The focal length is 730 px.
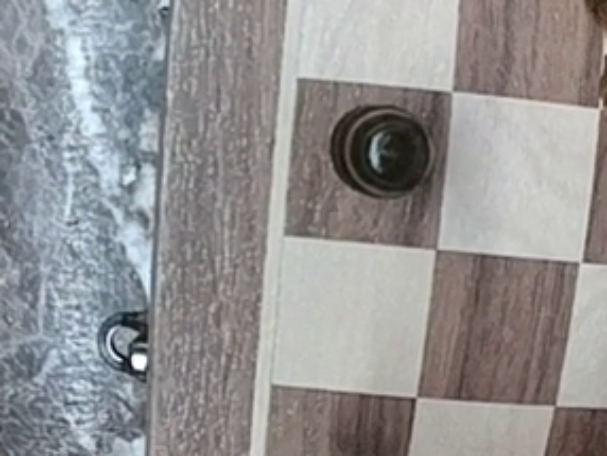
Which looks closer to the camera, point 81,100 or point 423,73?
point 423,73

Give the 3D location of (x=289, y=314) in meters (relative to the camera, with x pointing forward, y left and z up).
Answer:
(0.143, 0.003, -0.017)

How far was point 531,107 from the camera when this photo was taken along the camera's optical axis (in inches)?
5.30

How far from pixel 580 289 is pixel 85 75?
0.391 feet

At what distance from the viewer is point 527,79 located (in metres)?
0.134

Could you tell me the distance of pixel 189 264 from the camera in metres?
0.143

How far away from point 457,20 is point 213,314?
7.5 centimetres

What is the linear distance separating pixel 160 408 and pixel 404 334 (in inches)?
2.08

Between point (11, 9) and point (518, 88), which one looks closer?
point (518, 88)

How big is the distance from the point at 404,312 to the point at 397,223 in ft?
0.058

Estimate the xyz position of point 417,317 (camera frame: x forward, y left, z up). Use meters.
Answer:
(0.142, -0.022, -0.018)

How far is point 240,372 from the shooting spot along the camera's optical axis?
0.477 feet

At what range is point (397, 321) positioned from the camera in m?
0.142

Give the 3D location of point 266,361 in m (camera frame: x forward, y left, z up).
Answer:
(0.144, 0.007, -0.027)

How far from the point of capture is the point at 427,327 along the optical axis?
142 millimetres

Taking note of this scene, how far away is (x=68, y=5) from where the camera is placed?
0.160 meters

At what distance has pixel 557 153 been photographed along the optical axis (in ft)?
0.445

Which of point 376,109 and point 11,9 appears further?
point 11,9

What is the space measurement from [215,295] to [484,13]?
76 millimetres

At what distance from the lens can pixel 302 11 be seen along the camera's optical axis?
13.5cm
